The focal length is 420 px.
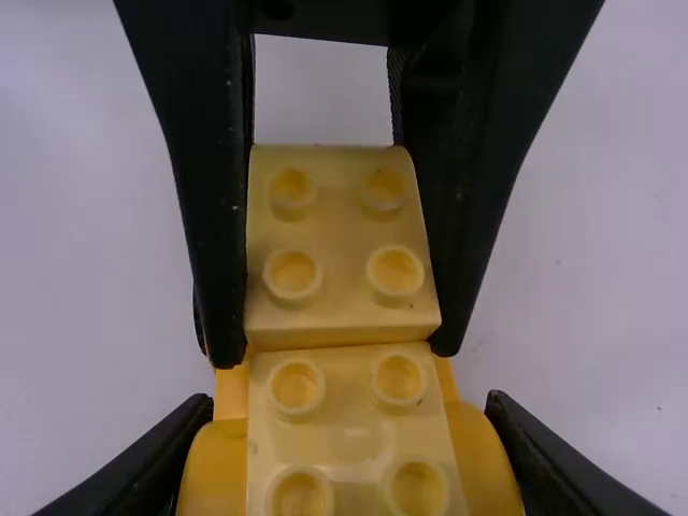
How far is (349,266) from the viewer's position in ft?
0.233

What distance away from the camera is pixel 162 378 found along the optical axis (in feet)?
0.357

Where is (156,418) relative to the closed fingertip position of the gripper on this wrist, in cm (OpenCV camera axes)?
(-4.7, 0.4, 0.8)

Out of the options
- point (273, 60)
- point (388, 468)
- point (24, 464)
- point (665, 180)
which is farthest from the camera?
point (273, 60)

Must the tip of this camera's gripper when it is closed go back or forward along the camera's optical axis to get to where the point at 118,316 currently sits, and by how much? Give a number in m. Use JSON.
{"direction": "forward", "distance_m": 0.023}

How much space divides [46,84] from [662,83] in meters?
0.278

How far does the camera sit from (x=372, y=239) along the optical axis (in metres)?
0.075

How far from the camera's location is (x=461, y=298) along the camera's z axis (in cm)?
7.2

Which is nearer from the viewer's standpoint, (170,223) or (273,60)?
(170,223)

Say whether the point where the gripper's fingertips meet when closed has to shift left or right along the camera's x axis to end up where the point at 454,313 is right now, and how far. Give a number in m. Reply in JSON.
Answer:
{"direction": "right", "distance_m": 0.018}

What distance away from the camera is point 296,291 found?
0.219 ft

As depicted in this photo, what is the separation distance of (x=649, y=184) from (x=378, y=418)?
0.512 ft

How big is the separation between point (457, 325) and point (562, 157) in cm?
12.5

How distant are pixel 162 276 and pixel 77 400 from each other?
39 millimetres

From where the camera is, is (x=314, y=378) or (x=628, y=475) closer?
(x=314, y=378)

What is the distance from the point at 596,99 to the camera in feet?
0.621

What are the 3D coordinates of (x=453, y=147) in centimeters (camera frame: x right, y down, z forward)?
(1.7, -1.8, 6.6)

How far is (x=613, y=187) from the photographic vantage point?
158 mm

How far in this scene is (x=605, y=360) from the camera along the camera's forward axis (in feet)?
0.387

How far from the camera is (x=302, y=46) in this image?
0.201 m

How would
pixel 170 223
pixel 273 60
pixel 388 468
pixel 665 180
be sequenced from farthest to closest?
pixel 273 60 > pixel 665 180 > pixel 170 223 > pixel 388 468

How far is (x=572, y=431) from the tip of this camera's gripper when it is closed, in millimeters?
59

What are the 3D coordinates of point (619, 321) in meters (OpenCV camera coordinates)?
(0.082, 0.018, 0.125)

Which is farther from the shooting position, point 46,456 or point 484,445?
point 46,456

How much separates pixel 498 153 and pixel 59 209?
0.140m

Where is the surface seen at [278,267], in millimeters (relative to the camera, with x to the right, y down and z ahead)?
(-11, 1, 70)

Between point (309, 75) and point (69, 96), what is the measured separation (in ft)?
0.328
